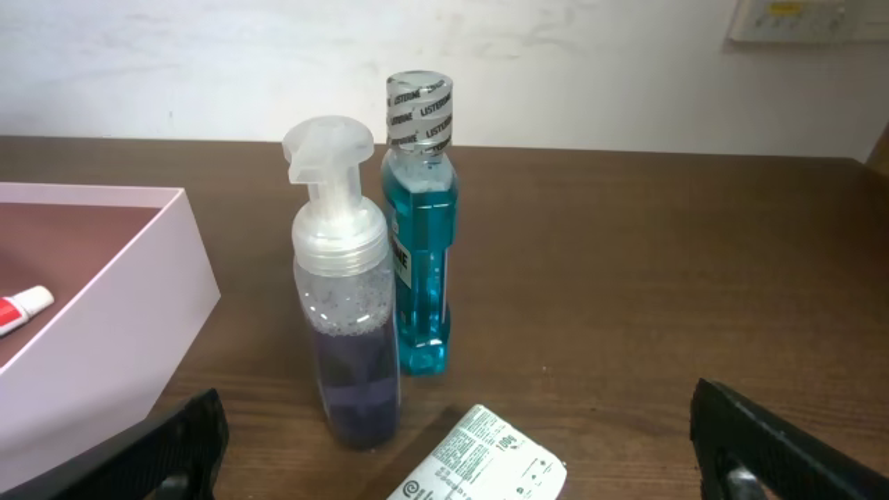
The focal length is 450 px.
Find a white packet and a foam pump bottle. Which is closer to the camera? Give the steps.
White packet: pixel (489, 460), depth ≈ 20.9 cm
Foam pump bottle: pixel (341, 306), depth ≈ 18.8 cm
Depths: 18.8 < 20.9
Answer: foam pump bottle
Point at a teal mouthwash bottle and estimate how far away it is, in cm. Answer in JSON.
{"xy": [421, 238], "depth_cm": 22.2}
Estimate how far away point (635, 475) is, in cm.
23.7
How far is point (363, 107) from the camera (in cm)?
57.5
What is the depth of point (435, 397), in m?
0.274
